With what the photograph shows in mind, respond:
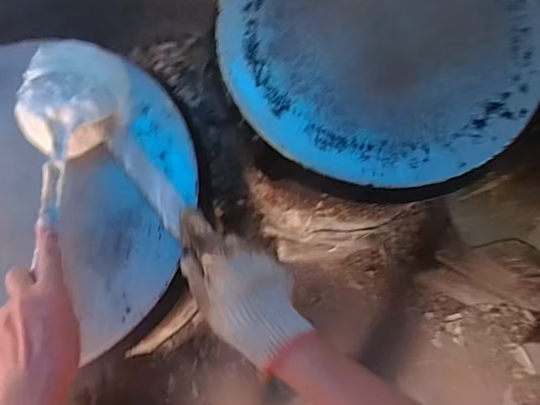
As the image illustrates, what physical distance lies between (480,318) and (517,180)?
2.132ft

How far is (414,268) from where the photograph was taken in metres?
1.307

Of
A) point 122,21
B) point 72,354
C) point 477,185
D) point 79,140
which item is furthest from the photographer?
point 122,21

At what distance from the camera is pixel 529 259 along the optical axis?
85.1 centimetres

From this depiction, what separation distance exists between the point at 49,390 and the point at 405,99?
0.439m

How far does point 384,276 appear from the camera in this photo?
130.8 cm

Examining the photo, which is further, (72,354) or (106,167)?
(106,167)

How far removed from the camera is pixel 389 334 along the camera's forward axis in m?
1.292

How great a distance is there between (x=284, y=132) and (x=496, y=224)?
0.541 metres

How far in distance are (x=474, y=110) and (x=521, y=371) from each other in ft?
3.296

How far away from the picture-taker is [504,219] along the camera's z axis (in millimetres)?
832

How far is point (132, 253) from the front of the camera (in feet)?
1.564

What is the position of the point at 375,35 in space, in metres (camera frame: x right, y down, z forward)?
(0.118, -0.187, 0.520)

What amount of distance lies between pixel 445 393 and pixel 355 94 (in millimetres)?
1007

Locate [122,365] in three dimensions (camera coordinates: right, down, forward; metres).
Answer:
(-0.390, 0.427, 1.217)

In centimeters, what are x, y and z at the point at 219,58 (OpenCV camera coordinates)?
(-5.8, -16.5, 52.5)

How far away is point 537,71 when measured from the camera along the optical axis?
52.5 cm

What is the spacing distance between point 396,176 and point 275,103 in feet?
0.502

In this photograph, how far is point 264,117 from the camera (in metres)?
0.511

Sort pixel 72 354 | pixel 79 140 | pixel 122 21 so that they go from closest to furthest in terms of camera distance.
pixel 72 354 → pixel 79 140 → pixel 122 21

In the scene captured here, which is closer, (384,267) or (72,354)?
(72,354)

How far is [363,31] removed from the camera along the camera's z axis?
20.56 inches

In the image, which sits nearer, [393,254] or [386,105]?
[386,105]
